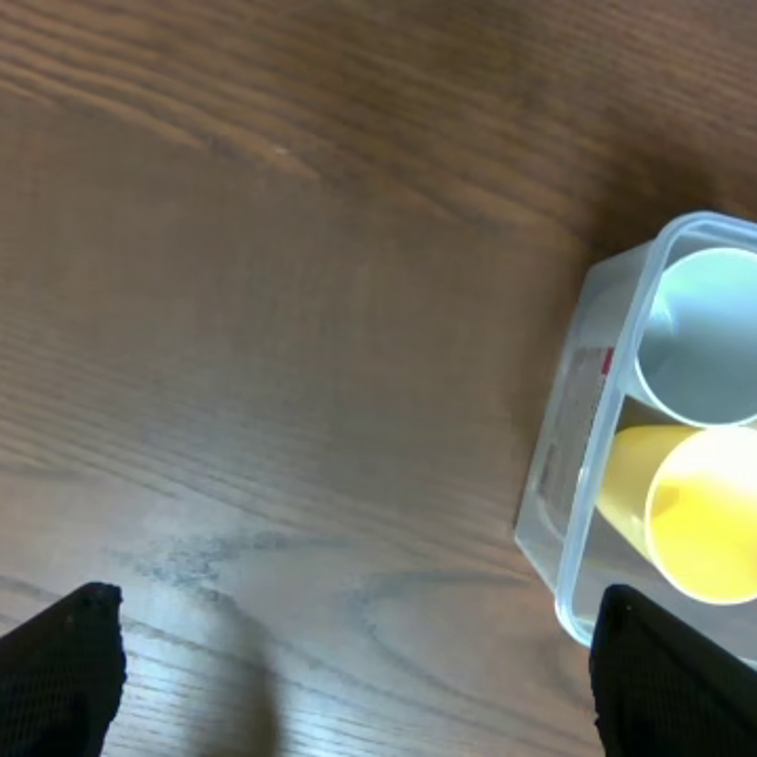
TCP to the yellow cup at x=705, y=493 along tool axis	19.4 centimetres
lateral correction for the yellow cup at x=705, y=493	Right
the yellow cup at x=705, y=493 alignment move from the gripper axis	Right: 16.9 centimetres, then down: 11.7 centimetres
